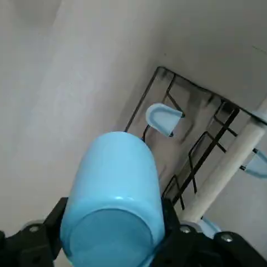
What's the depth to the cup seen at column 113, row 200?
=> 10.7 cm.
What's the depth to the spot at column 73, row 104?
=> 31.9 cm.
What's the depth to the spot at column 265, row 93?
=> 31.5 cm.
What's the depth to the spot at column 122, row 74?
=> 30.7 cm.
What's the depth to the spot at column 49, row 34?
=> 29.0 cm.
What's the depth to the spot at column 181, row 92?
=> 31.5 cm.
